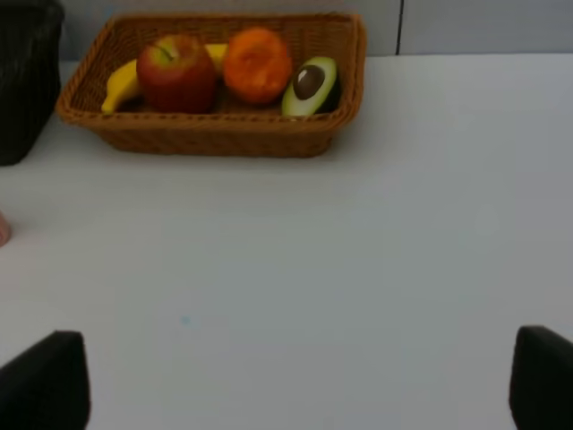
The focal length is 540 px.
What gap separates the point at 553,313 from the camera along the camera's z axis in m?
0.41

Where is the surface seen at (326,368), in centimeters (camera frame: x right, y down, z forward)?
(3.0, 11.2, 40.2)

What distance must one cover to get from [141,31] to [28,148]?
0.18m

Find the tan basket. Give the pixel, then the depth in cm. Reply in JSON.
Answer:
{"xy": [214, 134], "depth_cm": 51.5}

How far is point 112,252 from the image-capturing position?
19.31 inches

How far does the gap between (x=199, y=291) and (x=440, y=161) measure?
0.875 ft

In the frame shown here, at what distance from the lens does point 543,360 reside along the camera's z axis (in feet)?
0.35

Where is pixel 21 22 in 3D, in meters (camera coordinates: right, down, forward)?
(-0.289, -0.213, 0.594)

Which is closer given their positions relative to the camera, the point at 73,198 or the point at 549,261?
the point at 549,261

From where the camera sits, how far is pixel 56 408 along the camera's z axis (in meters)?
0.10

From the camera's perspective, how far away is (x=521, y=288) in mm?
433

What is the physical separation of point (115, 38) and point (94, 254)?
0.26 m

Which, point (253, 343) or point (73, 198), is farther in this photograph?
point (73, 198)

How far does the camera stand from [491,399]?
37.8 cm

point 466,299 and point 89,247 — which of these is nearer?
point 466,299

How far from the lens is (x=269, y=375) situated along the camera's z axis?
40.2 cm

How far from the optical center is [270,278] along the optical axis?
1.506 ft

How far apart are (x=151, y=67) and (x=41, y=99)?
0.476ft
